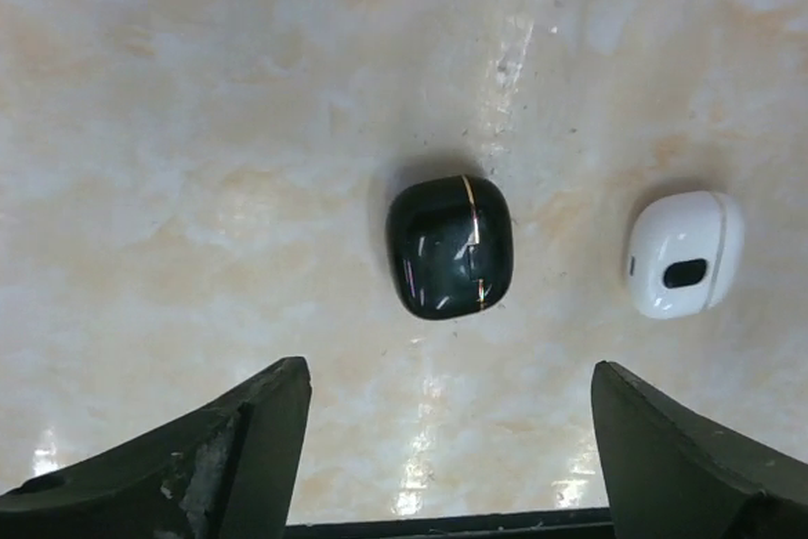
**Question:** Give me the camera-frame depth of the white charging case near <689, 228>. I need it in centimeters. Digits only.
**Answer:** 22.5

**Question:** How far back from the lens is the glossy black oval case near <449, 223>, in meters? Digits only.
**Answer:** 0.200

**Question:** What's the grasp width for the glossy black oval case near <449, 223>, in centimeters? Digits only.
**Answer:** 4.3

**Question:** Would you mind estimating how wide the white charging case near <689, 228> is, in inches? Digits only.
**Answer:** 1.8

